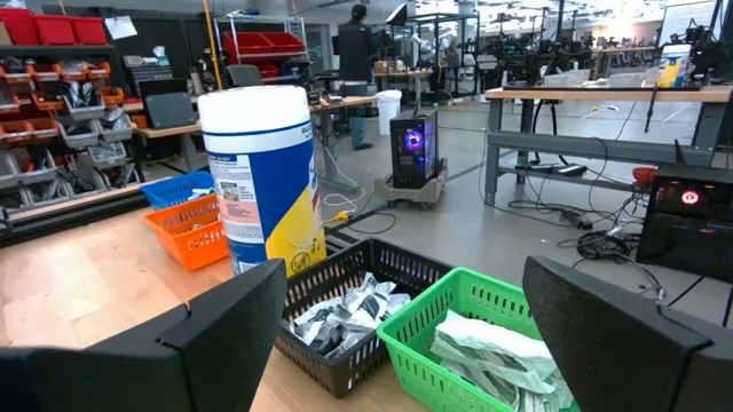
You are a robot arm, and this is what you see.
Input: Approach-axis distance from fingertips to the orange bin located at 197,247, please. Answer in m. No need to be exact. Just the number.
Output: 0.30
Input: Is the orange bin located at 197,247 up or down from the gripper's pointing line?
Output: down
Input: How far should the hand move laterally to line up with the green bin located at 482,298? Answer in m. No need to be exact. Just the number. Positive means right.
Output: 0.09
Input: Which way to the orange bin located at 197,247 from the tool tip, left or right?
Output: left
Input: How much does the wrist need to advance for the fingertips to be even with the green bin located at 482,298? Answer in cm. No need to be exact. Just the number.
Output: 17
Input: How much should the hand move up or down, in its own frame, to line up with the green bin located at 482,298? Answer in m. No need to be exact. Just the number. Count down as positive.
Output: 0.13
